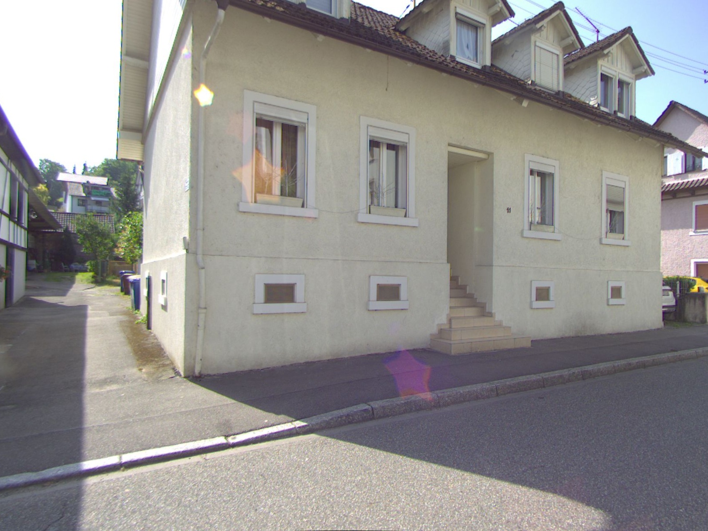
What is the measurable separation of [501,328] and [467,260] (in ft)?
5.44

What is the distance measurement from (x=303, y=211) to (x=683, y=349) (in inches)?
335

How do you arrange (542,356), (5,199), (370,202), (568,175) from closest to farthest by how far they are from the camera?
(542,356) < (370,202) < (568,175) < (5,199)

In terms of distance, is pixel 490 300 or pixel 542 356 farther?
pixel 490 300

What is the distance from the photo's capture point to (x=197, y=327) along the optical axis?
6238 millimetres

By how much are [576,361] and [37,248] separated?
47715 millimetres

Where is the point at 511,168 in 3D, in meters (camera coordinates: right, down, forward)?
(3.54, -2.09, 9.83)

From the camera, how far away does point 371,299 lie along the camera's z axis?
776 centimetres

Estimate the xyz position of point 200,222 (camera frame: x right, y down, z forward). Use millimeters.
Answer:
(-2250, -609, 6371)

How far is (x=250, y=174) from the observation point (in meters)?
7.08

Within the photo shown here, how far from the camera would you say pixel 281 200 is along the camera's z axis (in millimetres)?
6984

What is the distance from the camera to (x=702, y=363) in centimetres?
827

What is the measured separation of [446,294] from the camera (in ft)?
31.5

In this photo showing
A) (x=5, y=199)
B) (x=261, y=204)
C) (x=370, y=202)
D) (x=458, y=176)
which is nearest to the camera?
(x=261, y=204)

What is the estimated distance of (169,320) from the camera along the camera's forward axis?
711 cm

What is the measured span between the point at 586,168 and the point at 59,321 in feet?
45.1

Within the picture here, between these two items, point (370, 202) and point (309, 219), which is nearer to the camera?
point (309, 219)

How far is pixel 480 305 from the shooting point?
948cm

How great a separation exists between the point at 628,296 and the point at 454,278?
18.5 ft

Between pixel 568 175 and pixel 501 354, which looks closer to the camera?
pixel 501 354

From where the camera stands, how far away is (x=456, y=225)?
33.3ft

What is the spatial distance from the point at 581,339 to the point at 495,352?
3.27 m

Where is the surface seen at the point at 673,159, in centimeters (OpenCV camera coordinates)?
(1571, -498, 2157)
